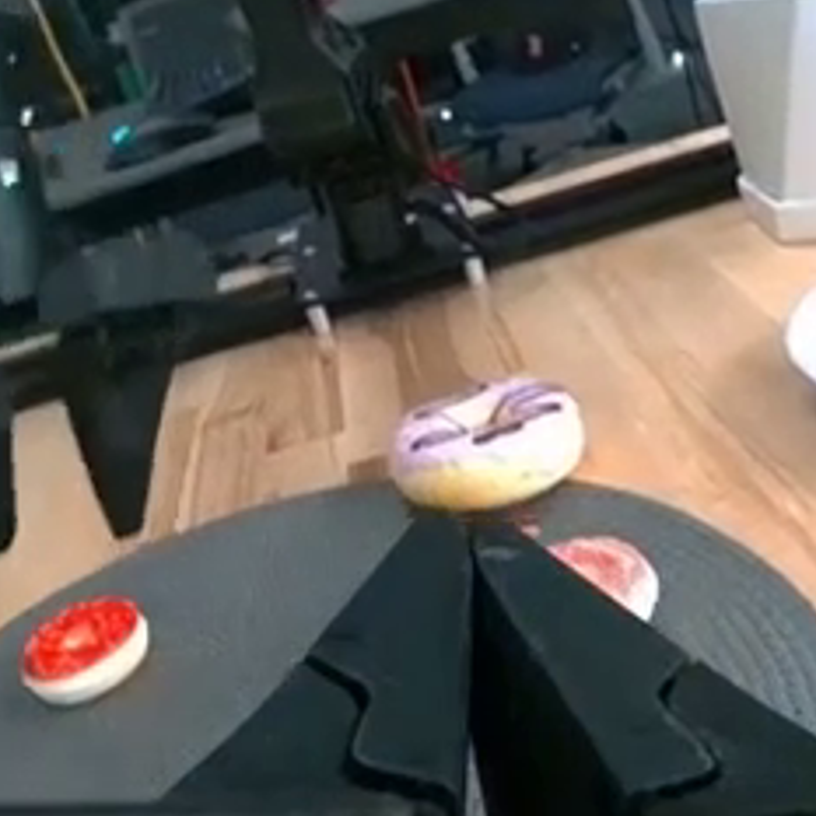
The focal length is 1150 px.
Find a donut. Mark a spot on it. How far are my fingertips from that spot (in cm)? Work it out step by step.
Where the fingertips would meet: pixel (478, 563), depth ≈ 10.9 cm
Donut: pixel (492, 446), depth ≈ 46.6 cm
Forward = object depth − fingertip depth = 46.6 − 10.9 = 35.7 cm
Right of the fingertips ≈ 4.0 cm
Down from the fingertips ≈ 1.3 cm
Straight-line distance = √(forward² + right² + down²) = √(35.7² + 4.0² + 1.3²) = 35.9 cm
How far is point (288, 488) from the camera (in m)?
0.548
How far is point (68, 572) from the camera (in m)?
0.533
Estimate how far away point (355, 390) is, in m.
0.634
